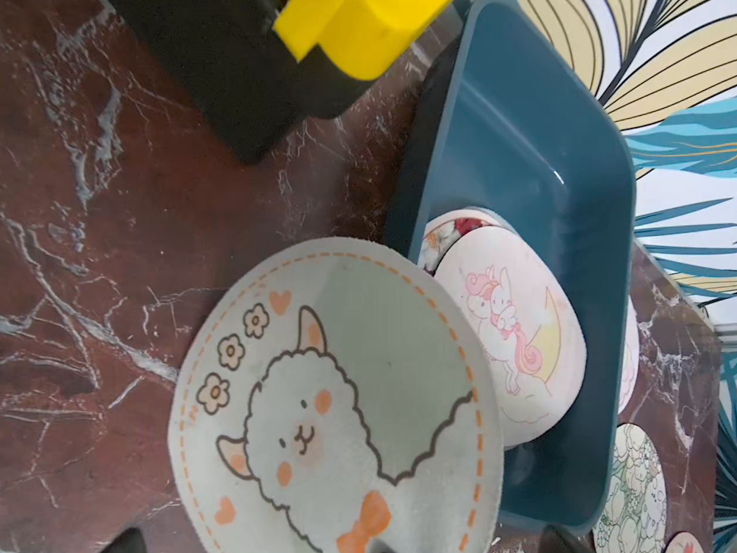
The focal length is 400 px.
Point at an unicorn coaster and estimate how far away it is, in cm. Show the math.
Position in the image: (513, 333)
Edge pixels: (477, 229), (557, 421)
Size in the image = √((557 - 477)² + (421 - 229)²) = 208 px
True size ≈ 17.8 cm
Distance = focal length × true size / size in the image = 400 × 17.8 / 208 = 34.2 cm
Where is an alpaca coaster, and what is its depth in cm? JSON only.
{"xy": [329, 406], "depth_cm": 17.8}
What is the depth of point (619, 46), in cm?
37.8
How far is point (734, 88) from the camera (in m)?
0.380
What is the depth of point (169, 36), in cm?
20.6
